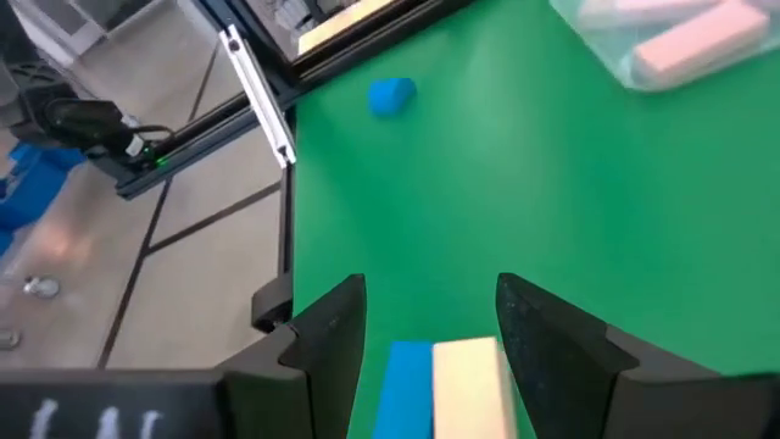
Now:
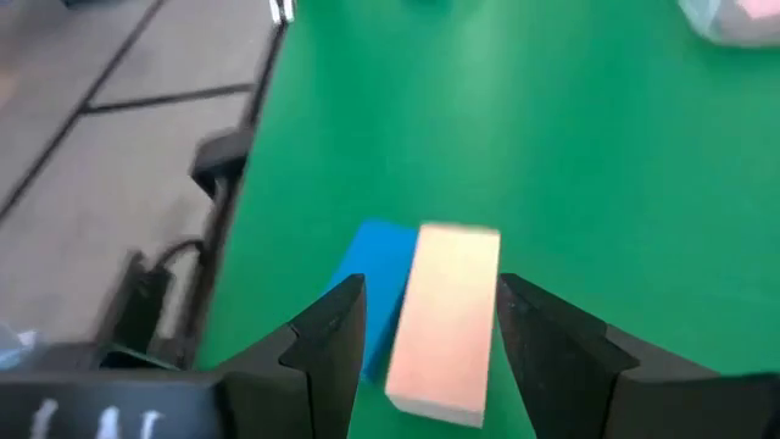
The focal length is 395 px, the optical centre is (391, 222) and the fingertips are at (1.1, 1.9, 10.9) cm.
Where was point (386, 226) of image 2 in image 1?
[415, 343]
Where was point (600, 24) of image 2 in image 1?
[546, 99]
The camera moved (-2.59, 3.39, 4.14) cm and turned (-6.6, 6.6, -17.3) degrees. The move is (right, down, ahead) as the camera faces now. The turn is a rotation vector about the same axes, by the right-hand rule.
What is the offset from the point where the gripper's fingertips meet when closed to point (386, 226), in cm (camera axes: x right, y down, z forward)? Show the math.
In image 1: (415, 343)
Lens distortion: small
Corrected for the turn = (415, 343) rotated by (6.6, -6.6, 17.3) degrees = (341, 291)
Shift in y = 291 − 226 = 65 px
Pixels from centre = 291 − 222 = 69 px
Depth = (focal length × move down − pixels from centre × move ahead) ÷ shift = (395 × 3.39 − 69 × 4.14) ÷ 65 = (1339.05 − 285.66) ÷ 65 = 1053.39 ÷ 65 = 16.2 cm
Right of the camera = (x − centre x) × depth ÷ focal length = (386 − 391) × 16.2 ÷ 395 = -0.2 cm
Down from the camera = (y − centre y) × depth ÷ focal length = (226 − 222) × 16.2 ÷ 395 = 0.2 cm
Offset = (right, down, depth) − fingertips = (-0.2, 0.2, 16.2) − (1.1, 1.9, 10.9) = (-1.3, -1.7, 5.3) cm
Is that point where the fingertips would close? no
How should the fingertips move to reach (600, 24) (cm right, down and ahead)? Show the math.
In image 1: (546, 99)
Lens distortion: small
Corrected for the turn = (546, 99) rotated by (6.6, -6.6, 17.3) degrees = (536, 100)
Shift in y = 100 − 24 = 76 px
Pixels from centre = 100 − 222 = -122 px
Depth = (focal length × move down − pixels from centre × move ahead) ÷ shift = (395 × 3.39 − (-122) × 4.14) ÷ 76 = (1339.05 − (-505.08)) ÷ 76 = 1844.13 ÷ 76 = 24.3 cm
Right of the camera ≈ 13.0 cm
Down from the camera ≈ -12.4 cm
Offset = (right, down, depth) − fingertips = (13.0, -12.4, 24.3) − (1.1, 1.9, 10.9) = (11.9, -14.3, 13.4) cm
Is that point where the fingertips would close? no
